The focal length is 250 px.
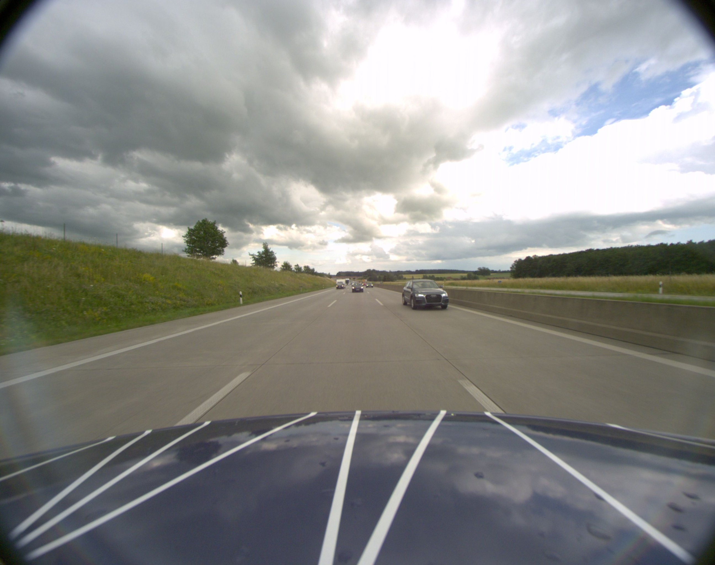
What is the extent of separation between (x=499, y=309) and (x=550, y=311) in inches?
115

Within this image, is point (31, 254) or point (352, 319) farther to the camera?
point (31, 254)

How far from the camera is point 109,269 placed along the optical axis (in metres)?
17.2

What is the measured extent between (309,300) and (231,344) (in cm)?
1714

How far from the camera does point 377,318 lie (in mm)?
11099

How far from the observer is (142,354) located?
635 centimetres

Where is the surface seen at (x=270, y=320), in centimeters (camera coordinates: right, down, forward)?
(-405, 162, 1154)

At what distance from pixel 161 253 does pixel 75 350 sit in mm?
24935

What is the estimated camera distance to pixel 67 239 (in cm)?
1838

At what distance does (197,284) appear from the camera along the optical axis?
23027 millimetres

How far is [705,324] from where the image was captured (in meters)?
4.39

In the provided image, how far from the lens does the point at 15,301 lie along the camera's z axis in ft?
34.1

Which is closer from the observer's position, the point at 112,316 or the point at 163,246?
the point at 112,316

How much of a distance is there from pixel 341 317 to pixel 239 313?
685 cm

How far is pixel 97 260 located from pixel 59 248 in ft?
6.19

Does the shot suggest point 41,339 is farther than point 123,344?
Yes

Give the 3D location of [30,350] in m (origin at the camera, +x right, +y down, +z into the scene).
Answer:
(-9.06, 1.80, 6.93)

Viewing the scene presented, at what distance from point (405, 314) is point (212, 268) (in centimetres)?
3046

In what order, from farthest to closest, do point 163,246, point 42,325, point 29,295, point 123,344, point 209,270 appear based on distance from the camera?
point 209,270 → point 163,246 → point 29,295 → point 42,325 → point 123,344

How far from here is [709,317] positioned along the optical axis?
433cm

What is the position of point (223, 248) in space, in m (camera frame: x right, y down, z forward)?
(-23.96, -6.50, 44.33)

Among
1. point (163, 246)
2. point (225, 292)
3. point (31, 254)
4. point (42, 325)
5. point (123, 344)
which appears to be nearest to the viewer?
point (123, 344)

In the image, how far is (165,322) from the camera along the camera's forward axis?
11.4m
